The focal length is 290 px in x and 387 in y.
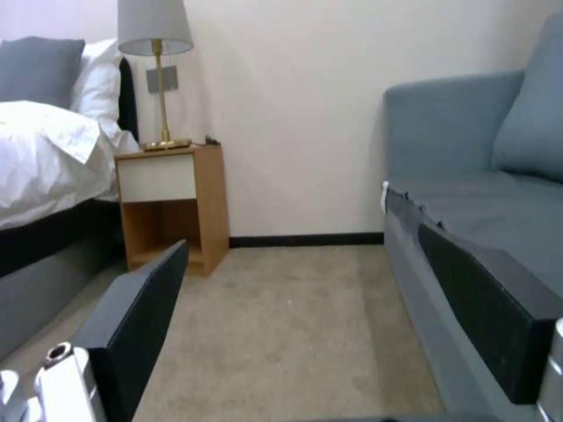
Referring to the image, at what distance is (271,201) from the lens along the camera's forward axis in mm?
1537

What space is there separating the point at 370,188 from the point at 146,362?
1442mm

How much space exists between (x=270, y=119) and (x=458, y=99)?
836 millimetres

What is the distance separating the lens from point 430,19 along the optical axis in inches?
50.37

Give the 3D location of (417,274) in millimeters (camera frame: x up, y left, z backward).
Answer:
(-113, -308, -650)

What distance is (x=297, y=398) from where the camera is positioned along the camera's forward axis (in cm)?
67.5

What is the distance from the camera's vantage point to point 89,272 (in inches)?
52.02

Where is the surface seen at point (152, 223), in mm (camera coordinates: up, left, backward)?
(-63, 676, -1508)

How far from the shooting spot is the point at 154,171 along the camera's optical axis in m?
1.24

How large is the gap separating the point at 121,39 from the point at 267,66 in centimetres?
64.3

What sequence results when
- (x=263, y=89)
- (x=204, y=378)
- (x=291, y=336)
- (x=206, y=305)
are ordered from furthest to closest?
(x=263, y=89), (x=206, y=305), (x=291, y=336), (x=204, y=378)

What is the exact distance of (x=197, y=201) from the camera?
4.091 ft

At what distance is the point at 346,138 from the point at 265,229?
551mm

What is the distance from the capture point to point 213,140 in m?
1.46

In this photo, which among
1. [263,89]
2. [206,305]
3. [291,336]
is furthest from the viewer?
[263,89]

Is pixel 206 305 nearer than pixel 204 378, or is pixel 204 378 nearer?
pixel 204 378

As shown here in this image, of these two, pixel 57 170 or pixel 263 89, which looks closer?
pixel 57 170

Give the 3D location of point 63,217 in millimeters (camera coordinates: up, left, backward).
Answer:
(-30, 852, -1118)

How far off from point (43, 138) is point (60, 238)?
293 mm

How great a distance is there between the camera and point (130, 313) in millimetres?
82

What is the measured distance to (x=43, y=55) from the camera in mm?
1253

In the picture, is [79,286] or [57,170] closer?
[57,170]

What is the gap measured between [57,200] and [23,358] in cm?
39.1
